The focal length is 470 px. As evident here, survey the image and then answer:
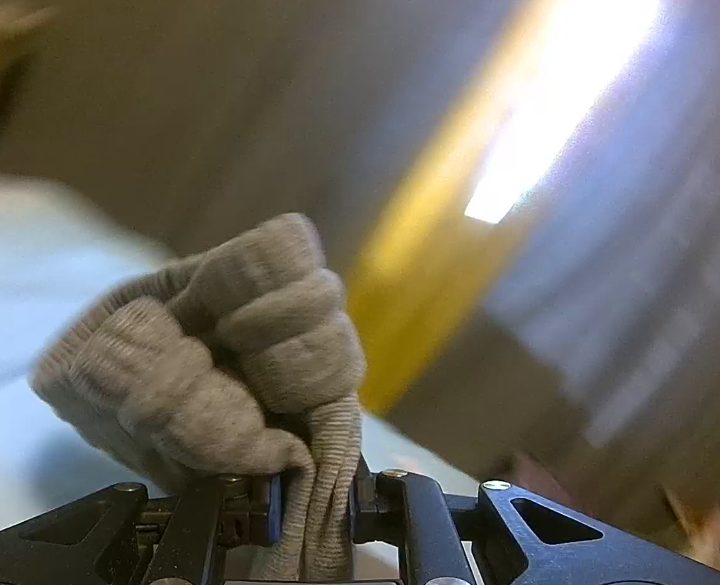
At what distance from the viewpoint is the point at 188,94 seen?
3.483 ft

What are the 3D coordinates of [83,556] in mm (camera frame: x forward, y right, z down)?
(57, -43, 41)

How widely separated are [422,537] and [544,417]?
4.588ft

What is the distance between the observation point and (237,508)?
0.086 meters

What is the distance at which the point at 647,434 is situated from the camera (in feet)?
4.335

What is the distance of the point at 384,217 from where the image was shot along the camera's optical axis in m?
1.190

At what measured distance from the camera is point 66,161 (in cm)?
110.1

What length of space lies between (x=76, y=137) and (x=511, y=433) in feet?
4.982

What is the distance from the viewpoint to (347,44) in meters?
1.050

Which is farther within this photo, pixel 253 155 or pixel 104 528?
pixel 253 155

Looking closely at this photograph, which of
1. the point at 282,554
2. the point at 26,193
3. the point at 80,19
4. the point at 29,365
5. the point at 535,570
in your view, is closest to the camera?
the point at 535,570

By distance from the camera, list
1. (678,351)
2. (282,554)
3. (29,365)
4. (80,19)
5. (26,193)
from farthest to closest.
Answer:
(678,351)
(80,19)
(26,193)
(29,365)
(282,554)

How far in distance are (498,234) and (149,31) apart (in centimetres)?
106.0

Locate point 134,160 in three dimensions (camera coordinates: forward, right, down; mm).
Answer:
(1102, -574, -358)

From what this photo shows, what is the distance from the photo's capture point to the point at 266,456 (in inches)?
3.84

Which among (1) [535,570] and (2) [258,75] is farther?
(2) [258,75]

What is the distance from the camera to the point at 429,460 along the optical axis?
57.9 centimetres

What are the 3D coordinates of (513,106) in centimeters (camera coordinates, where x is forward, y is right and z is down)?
(110.4, 39.8, -48.0)

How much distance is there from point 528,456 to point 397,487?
138.2cm

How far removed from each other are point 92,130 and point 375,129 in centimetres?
75.2

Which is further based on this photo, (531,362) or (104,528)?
(531,362)

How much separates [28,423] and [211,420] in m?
0.244

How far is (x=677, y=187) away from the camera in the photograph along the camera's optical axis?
45.36 inches
